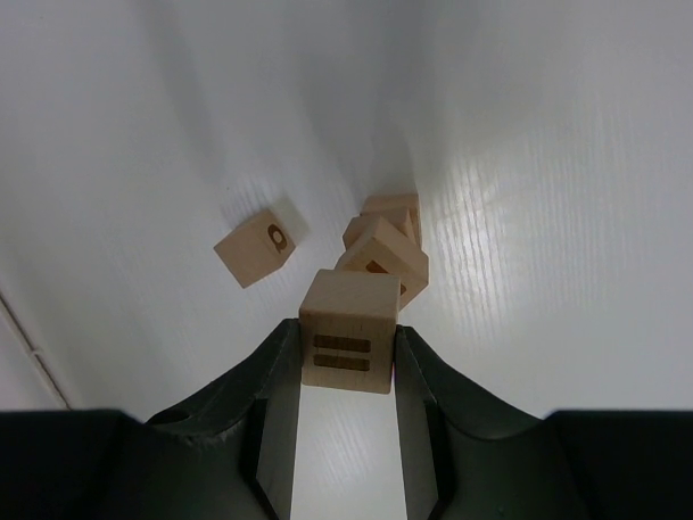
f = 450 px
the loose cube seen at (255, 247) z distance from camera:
249mm.
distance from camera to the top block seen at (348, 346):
140mm.
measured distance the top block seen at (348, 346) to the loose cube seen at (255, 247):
125mm.
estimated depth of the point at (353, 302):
141mm.
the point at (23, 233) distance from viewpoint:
303mm.
